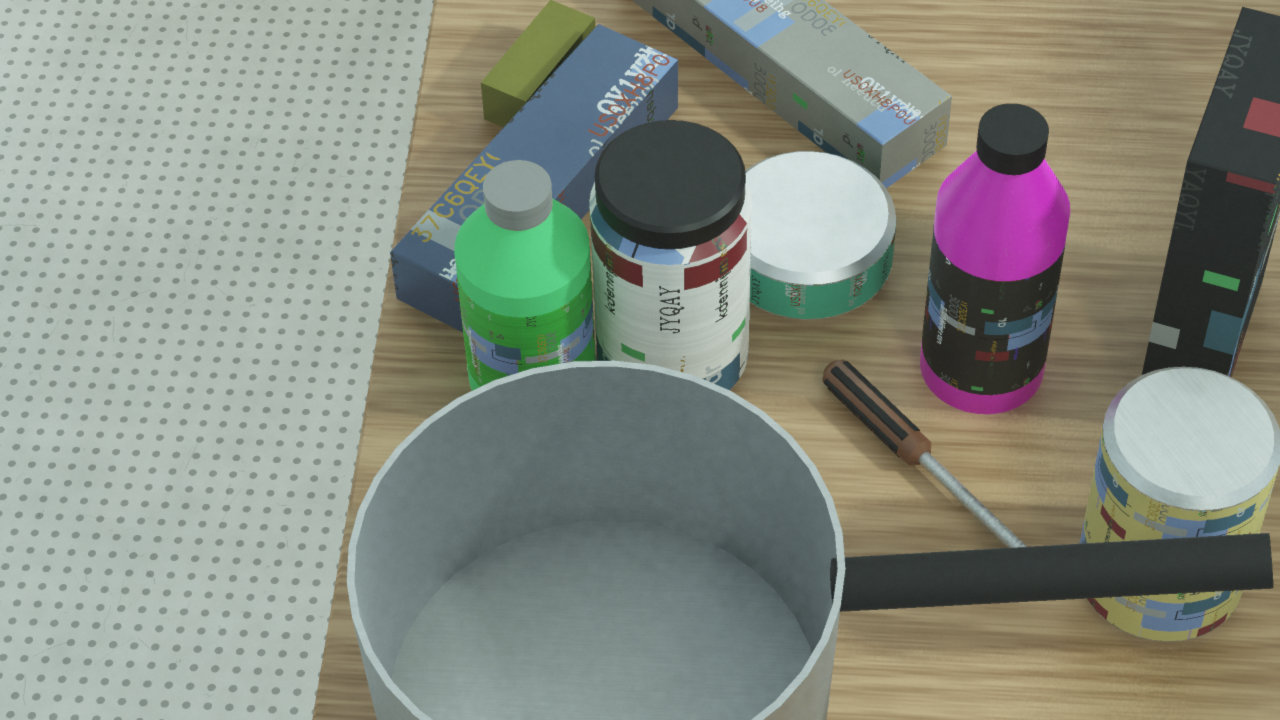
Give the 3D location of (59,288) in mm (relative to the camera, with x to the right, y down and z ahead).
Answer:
(-485, -60, 2244)

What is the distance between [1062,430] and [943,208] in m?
0.138

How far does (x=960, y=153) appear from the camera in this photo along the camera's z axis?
1.362m

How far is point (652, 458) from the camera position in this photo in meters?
1.183

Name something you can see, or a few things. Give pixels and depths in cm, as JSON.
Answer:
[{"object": "screwdriver", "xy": [904, 438], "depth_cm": 123.4}, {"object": "can", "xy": [817, 235], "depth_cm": 128.4}]

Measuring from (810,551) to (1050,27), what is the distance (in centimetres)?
40.6

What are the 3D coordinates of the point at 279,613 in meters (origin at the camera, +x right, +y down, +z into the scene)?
(-0.274, 0.193, 2.043)

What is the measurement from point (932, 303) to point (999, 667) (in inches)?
6.71

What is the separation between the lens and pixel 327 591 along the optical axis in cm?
205.4

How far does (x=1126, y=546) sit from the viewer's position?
3.453 feet

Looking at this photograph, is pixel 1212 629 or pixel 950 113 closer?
pixel 1212 629

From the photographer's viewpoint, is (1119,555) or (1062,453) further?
(1062,453)

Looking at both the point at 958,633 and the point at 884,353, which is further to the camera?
the point at 884,353

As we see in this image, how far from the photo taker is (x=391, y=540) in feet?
3.724

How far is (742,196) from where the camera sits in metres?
1.177

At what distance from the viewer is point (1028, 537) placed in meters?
1.218

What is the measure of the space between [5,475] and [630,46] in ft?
3.108

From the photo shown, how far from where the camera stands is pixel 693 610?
1192mm
